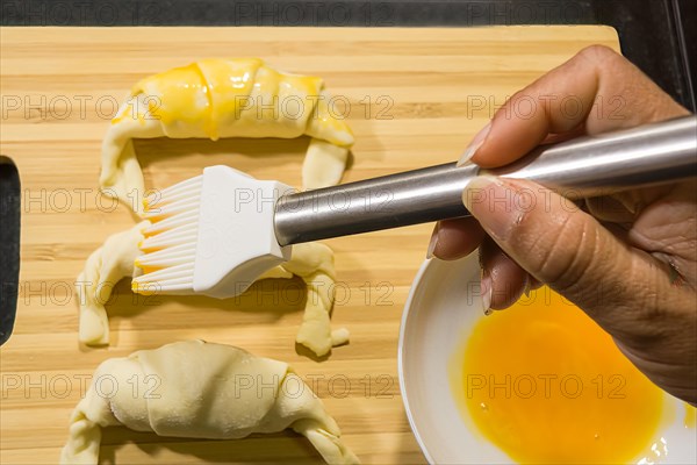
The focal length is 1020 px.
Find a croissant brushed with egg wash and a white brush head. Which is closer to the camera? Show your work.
Croissant brushed with egg wash: pixel (225, 116), depth ≈ 39.5 cm
White brush head: pixel (210, 235), depth ≈ 33.4 cm
Comparison: 33.4 < 39.5
Answer: white brush head
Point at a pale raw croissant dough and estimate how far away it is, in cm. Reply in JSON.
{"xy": [123, 267], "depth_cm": 38.1}
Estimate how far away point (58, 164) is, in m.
0.40
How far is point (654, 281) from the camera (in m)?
0.30
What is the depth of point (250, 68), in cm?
39.7
